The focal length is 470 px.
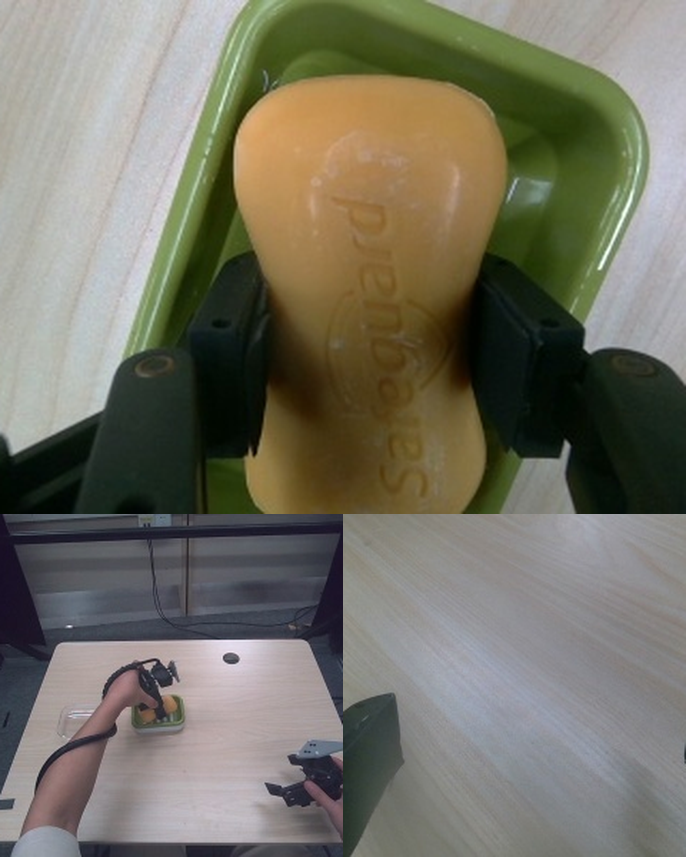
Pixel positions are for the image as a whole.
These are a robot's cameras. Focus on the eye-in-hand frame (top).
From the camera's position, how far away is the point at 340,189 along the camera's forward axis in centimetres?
7.5

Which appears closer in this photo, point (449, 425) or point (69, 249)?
point (449, 425)

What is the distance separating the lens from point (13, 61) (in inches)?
4.63

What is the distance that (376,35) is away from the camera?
102mm

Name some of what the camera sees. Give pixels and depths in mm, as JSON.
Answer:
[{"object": "green soap dish", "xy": [605, 161], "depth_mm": 103}]

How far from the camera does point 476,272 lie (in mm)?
90

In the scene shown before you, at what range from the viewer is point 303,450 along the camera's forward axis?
3.42 inches

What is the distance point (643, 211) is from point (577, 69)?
0.201 feet

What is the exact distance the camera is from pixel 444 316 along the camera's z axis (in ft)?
0.276

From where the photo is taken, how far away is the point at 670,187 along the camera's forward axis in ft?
0.456

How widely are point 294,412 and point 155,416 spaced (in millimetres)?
33

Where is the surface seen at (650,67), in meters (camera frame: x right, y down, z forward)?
(0.086, -0.053, 0.134)

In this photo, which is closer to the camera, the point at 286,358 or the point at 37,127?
the point at 286,358

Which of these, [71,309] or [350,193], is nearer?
[350,193]

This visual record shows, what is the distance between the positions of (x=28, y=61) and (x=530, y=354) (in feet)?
0.453

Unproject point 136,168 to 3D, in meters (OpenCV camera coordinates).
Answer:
(-0.057, -0.024, 0.125)

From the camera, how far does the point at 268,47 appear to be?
9.5cm

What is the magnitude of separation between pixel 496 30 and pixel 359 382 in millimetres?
77
